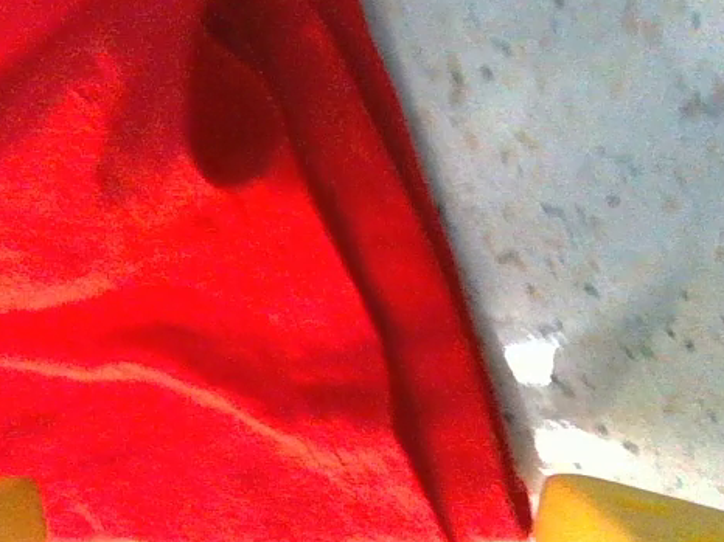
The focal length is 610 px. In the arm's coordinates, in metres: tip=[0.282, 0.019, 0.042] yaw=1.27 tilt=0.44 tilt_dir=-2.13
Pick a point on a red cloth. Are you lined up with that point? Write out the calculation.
Red cloth: at (244, 277)
Going straight down, the gripper lands at: (334, 439)
Offset right in the picture ≈ -0.019 m
Offset up in the picture ≈ 0.028 m
Picture right, in the arm's axes = (cos(yaw), sin(yaw)) = (cos(1.27), sin(1.27)) = (0.296, 0.955)
Picture up, in the arm's axes = (-sin(yaw), cos(yaw)) = (-0.955, 0.296)
Move = offset right × picture right + offset up × picture up = -0.019 × (0.296, 0.955) + 0.028 × (-0.955, 0.296) = (-0.032, -0.010) m
Goal = tip + move = (0.282, 0.019) + (-0.032, -0.010) = (0.250, 0.009) m
Distance to move = √((-0.032)² + (-0.010)²) = 0.034 m
Lined up (within 0.02 m)? 0.034 ≥ 0.02, so no
